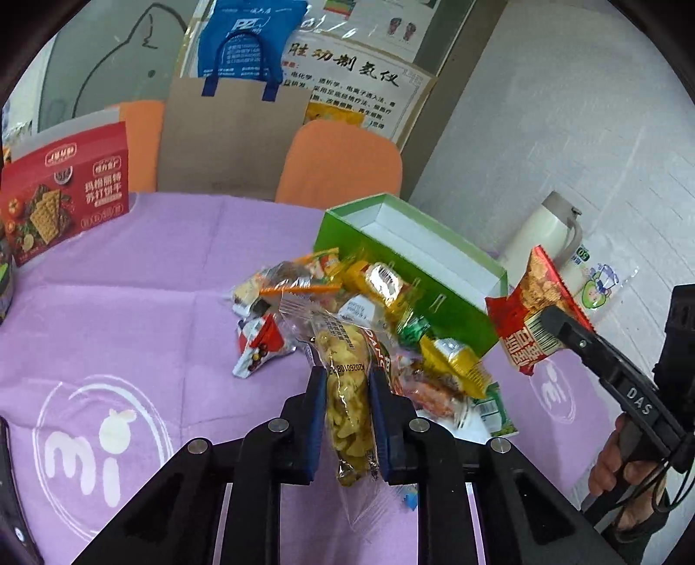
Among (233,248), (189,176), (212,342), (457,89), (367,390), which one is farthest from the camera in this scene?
(457,89)

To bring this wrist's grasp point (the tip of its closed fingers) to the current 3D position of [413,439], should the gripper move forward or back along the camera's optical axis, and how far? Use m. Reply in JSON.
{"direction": "back", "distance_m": 0.058}

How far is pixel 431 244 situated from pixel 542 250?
13.49 inches

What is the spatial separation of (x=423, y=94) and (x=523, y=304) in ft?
3.49

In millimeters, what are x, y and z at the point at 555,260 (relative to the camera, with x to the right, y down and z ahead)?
(465, -100, 466)

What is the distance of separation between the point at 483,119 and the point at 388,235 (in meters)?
0.72

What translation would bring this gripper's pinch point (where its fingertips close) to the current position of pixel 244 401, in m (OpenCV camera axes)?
(-0.086, 0.045, 0.069)

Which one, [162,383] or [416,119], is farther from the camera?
[416,119]

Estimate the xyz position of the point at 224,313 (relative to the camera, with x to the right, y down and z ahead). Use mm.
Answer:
(-127, 8, 252)

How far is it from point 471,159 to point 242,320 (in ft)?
3.14

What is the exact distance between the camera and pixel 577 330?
12.8cm

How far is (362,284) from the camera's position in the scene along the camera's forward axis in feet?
0.94

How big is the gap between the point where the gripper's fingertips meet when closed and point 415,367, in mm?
143

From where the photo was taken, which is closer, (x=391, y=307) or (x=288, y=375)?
(x=288, y=375)

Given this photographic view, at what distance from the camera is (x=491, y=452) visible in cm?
6.2

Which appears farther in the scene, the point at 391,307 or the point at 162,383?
the point at 391,307

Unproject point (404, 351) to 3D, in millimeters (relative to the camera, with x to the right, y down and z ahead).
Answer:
(63, 52, 297)

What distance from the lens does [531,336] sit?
0.17 meters

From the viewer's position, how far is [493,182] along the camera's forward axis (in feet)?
2.36

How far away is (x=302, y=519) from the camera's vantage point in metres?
0.15

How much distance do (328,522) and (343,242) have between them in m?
0.31

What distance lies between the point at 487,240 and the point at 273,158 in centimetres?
71.1

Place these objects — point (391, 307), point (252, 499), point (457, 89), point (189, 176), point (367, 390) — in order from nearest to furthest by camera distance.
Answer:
point (252, 499)
point (367, 390)
point (391, 307)
point (189, 176)
point (457, 89)

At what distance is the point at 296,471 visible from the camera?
0.07 meters

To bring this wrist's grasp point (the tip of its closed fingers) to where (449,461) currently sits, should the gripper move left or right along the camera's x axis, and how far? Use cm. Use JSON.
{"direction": "right", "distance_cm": 2.8}

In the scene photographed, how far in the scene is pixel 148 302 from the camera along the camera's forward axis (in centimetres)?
22.2

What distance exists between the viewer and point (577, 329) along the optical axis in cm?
12.8
